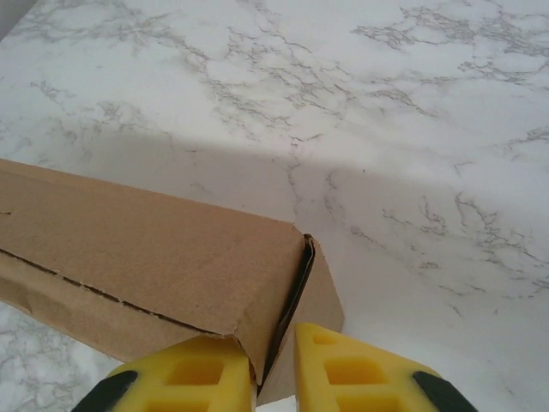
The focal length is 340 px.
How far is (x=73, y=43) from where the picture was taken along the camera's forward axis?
0.483 metres

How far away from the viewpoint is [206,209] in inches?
4.64

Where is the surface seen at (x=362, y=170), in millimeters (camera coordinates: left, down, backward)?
(-75, -33, -287)

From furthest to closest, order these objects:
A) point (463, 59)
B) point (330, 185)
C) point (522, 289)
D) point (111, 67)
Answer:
point (111, 67) > point (463, 59) > point (330, 185) > point (522, 289)

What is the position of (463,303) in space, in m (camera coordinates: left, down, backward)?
(-0.129, 0.064, -0.227)

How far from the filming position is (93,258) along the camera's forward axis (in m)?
0.104

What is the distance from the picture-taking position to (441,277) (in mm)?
238

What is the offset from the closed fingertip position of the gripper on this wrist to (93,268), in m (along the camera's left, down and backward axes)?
(0.055, -0.018, -0.007)

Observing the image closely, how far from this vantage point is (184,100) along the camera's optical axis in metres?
0.376

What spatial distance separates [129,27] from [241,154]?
296mm

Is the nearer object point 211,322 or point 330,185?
point 211,322

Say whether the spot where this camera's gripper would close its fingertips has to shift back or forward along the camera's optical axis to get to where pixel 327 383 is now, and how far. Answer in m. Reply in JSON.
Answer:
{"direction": "back", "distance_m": 0.033}

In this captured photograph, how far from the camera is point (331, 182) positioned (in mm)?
290

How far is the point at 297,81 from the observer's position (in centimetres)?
34.8

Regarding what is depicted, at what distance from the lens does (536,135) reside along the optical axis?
0.866 ft

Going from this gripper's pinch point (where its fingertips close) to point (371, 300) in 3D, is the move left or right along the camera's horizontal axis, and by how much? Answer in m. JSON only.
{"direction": "right", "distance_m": 0.069}

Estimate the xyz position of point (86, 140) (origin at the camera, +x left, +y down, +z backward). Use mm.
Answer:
(218, -79, -388)

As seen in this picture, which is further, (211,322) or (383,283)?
(383,283)

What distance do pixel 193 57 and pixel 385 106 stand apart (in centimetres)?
23.9

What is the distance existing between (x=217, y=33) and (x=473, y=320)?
400mm

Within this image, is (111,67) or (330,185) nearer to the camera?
(330,185)

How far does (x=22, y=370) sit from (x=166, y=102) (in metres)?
0.290

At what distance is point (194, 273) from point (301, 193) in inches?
8.22

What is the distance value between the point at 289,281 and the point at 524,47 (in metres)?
0.342

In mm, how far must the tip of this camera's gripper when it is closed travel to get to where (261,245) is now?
26

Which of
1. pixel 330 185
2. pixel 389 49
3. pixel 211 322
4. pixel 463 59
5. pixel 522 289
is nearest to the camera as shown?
pixel 211 322

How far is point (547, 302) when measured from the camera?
21.6cm
